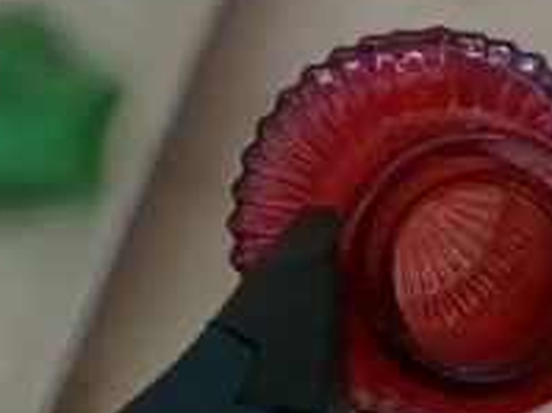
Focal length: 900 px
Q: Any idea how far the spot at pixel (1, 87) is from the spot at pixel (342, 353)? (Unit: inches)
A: approx. 9.0 in
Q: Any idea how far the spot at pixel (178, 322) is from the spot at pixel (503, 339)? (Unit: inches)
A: approx. 9.3 in
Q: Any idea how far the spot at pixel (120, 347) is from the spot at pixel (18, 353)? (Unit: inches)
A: approx. 1.8 in
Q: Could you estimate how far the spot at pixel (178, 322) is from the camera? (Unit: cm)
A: approx. 31.8 cm
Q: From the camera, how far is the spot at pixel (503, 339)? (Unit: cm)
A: approx. 8.9 cm
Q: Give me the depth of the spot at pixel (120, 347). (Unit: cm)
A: approx. 32.5 cm
